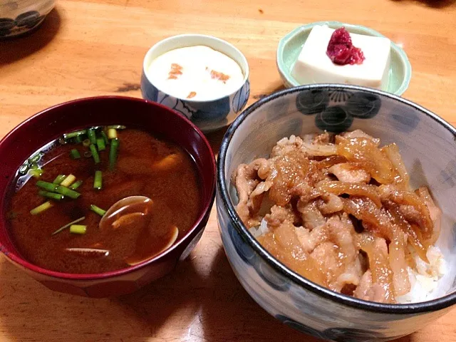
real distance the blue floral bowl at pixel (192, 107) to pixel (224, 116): 2.8 cm
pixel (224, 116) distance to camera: 49.3 cm
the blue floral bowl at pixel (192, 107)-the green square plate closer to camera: the blue floral bowl
